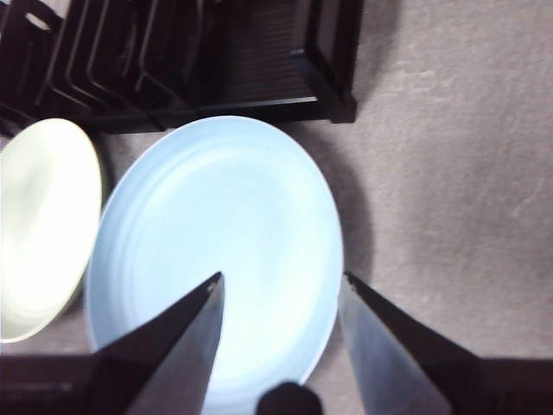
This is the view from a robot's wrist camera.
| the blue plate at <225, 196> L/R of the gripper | Left. |
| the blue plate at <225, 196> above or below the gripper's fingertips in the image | Above. |
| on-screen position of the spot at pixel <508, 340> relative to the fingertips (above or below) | Below. |
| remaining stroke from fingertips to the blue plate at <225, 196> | 0.155m. |
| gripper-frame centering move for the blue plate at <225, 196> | Left by 0.042m; down by 0.025m. |
